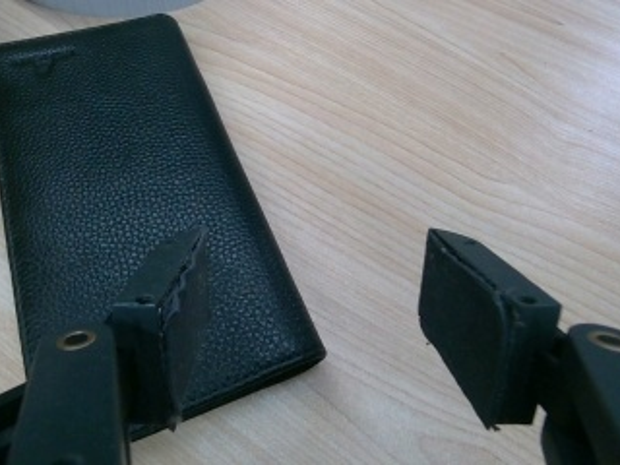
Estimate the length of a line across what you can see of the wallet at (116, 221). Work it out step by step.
Physical size: about 9.3 cm
Edges: (11, 269), (239, 166)
Apparent size = sqrt((239 - 11)^2 + (269 - 166)^2) = 250 px
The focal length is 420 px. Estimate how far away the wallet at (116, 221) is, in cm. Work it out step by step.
Depth = focal length * physical size / apparent size = 420 * 9.3 / 250 = 15.6 cm
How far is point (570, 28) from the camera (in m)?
0.272
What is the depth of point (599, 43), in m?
0.267
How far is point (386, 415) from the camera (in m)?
0.150
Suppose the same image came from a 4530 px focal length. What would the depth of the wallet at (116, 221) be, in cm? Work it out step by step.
Depth = focal length * physical size / apparent size = 4530 * 9.3 / 250 = 168.5 cm
